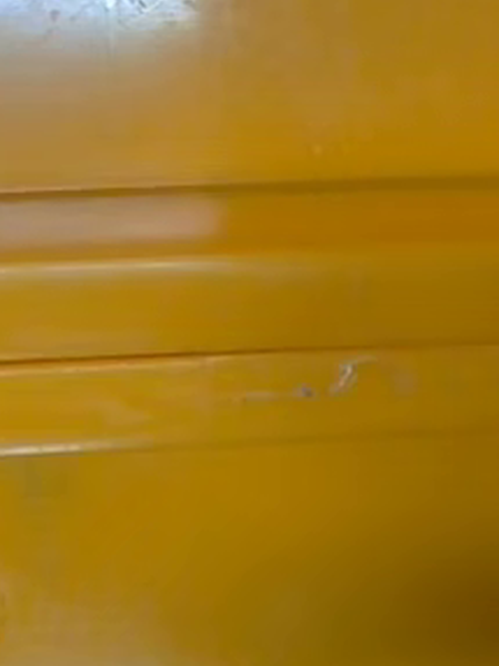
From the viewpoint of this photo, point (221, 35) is 194 millimetres away.
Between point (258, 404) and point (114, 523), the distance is 86 millimetres.
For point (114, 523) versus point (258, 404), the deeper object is point (114, 523).
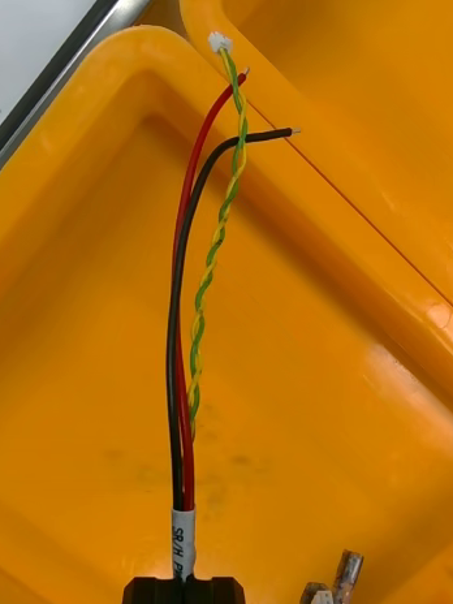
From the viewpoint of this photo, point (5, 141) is 254 millimetres away.
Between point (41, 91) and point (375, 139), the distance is 167 millimetres.
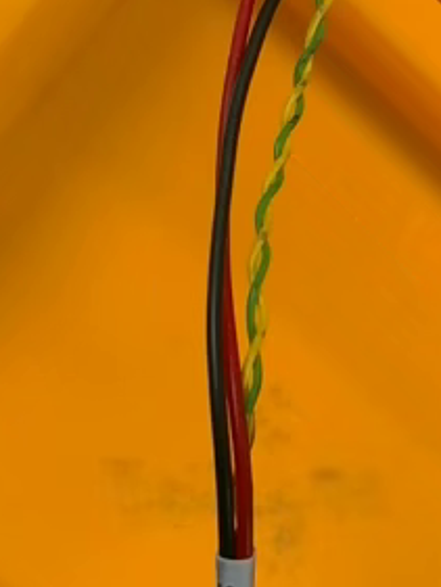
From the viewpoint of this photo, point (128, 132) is 270 millimetres away.
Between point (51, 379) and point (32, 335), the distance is 17 millimetres.
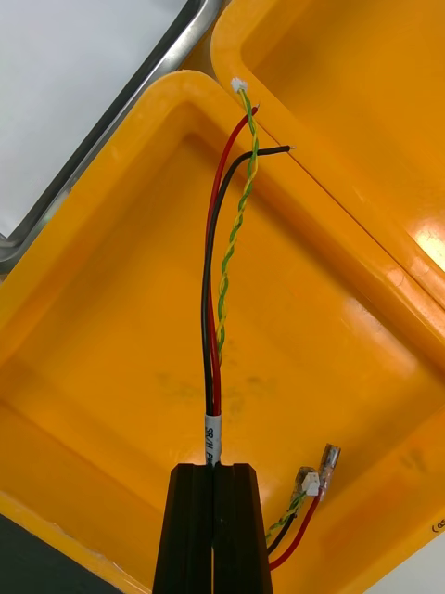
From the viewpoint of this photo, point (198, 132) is 240 millimetres away.
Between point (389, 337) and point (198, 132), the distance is 213 millimetres.
